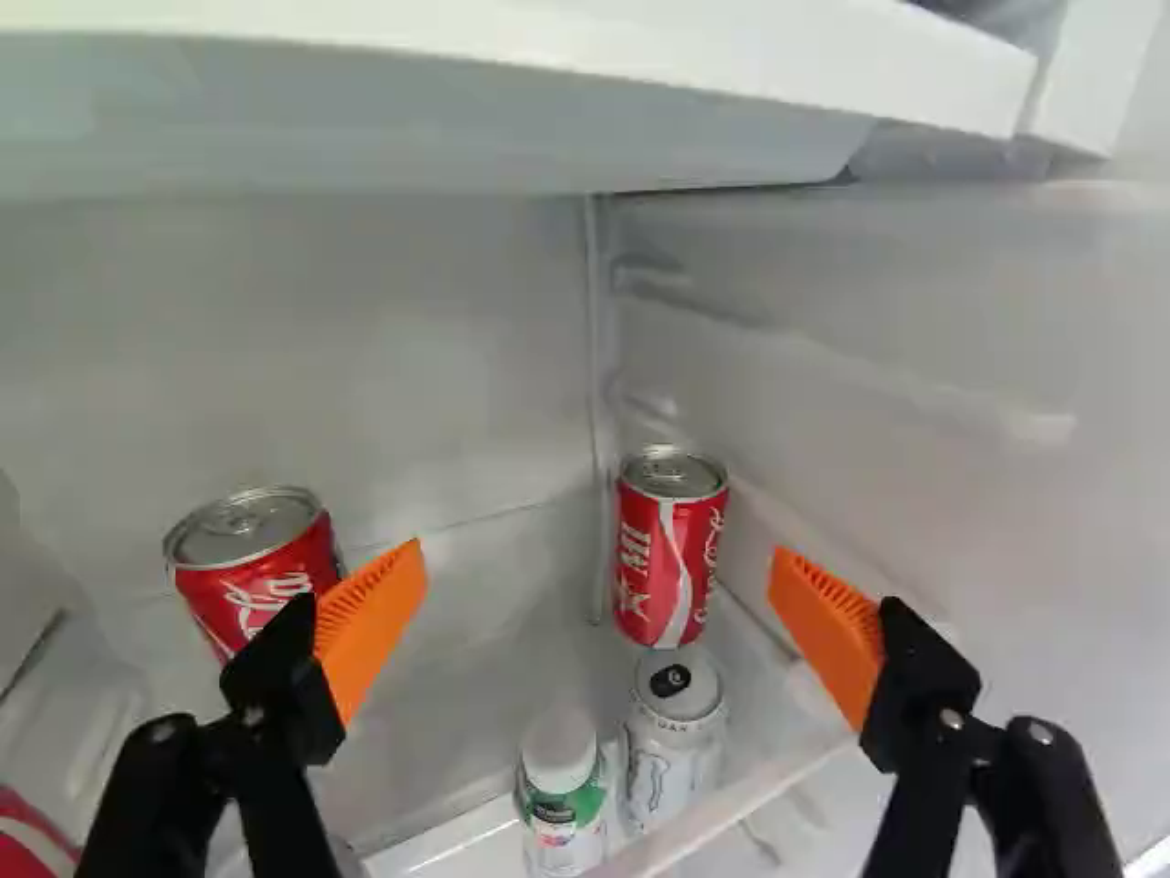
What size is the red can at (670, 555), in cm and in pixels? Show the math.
True span ~ 11.2 cm
Endpoints: (667, 648), (674, 447)
Span in pixels = sqrt((674 - 667)**2 + (648 - 447)**2) = 201 px
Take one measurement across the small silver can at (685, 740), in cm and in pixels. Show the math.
True span ~ 5.5 cm
Endpoints: (623, 737), (724, 742)
Span in pixels = sqrt((724 - 623)**2 + (742 - 737)**2) = 101 px
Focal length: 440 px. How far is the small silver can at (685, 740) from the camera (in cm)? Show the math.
Depth = focal length * true span / span in pixels = 440 * 5.5 / 101 = 24.0 cm
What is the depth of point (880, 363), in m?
0.166
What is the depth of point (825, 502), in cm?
20.2
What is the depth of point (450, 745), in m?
0.347
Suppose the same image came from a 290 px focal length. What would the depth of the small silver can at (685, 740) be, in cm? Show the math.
Depth = focal length * true span / span in pixels = 290 * 5.5 / 101 = 15.8 cm
